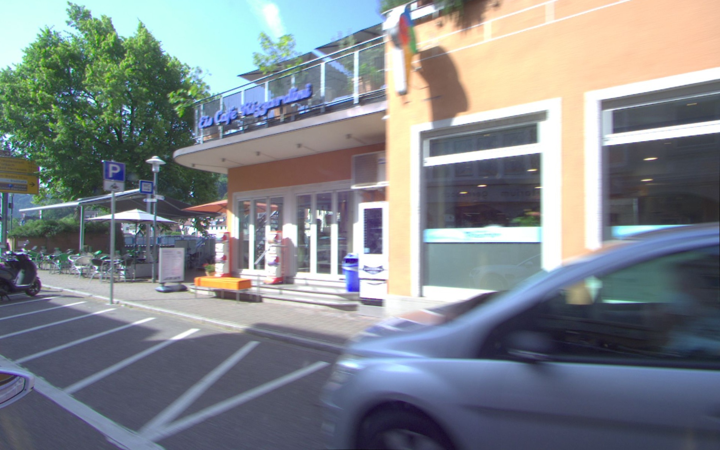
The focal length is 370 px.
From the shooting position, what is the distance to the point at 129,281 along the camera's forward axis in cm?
1284

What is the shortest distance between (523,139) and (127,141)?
731 inches

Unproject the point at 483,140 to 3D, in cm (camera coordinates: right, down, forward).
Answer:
(235, -168, 704)

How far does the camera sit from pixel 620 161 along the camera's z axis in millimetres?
8858

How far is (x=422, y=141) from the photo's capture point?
5877mm

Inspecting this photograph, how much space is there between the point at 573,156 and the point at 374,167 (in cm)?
358

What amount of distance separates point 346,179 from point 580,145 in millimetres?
4801

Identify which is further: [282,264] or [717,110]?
[282,264]

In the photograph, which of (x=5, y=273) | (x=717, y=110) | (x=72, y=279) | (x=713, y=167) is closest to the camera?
(x=717, y=110)

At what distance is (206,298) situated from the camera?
348 inches

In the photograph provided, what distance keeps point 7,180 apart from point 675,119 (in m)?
28.7

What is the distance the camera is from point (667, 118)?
571 centimetres

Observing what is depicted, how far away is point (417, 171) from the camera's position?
19.1 ft

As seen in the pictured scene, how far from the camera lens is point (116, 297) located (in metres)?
8.78

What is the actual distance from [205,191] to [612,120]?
20.8 metres

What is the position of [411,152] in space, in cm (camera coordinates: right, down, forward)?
(81, -123, 588)

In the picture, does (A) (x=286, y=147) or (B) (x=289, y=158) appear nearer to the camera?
(A) (x=286, y=147)

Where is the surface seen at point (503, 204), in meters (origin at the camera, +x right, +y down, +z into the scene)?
(4.38, -0.81, 11.30)

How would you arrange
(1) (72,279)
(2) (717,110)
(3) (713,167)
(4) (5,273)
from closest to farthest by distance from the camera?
(2) (717,110), (3) (713,167), (4) (5,273), (1) (72,279)

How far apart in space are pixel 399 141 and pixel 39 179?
24930 millimetres

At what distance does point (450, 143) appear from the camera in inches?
263

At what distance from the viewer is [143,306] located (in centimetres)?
787
